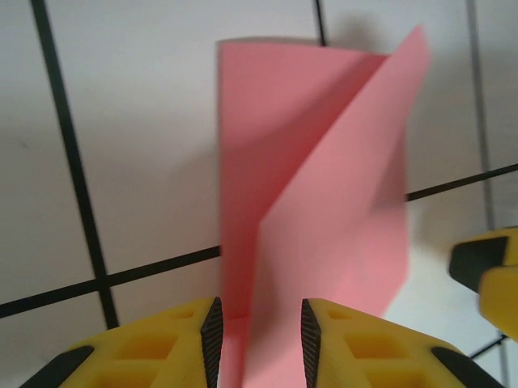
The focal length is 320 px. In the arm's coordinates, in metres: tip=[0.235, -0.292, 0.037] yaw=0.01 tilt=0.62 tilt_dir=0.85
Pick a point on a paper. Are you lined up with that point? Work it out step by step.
Paper: pixel (313, 116)
Going straight down, the gripper lands at: (228, 286)
Error right in the picture ≈ 0.037 m
Error up in the picture ≈ 0.067 m
Picture right, in the arm's axes = (cos(yaw), sin(yaw)) = (cos(0.01), sin(0.01)) = (1.000, 0.010)
Picture up, in the arm's axes = (-sin(yaw), cos(yaw)) = (-0.010, 1.000)
Move = error right · picture right + error up · picture up = 0.037 · (1.000, 0.010) + 0.067 · (-0.010, 1.000) = (0.036, 0.067) m
Target = tip + move = (0.235, -0.292) + (0.036, 0.067) = (0.271, -0.225) m
Distance to move = √(0.036² + 0.067²) = 0.076 m
Lined up (within 0.02 m)? 0.076 ≥ 0.02, so no
